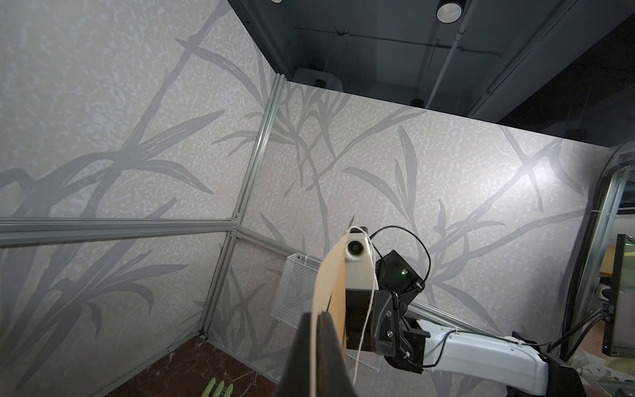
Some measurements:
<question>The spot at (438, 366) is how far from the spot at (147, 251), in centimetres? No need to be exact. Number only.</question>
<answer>67</answer>
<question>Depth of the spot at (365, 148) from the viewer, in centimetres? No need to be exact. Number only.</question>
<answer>78</answer>
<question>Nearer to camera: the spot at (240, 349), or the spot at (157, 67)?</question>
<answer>spot at (157, 67)</answer>
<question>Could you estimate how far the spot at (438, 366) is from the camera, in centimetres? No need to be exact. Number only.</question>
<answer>36</answer>
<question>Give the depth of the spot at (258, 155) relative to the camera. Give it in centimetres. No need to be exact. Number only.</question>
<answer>86</answer>
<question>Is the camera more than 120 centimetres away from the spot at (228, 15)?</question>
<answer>No</answer>
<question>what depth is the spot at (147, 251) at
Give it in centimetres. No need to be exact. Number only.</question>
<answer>57</answer>
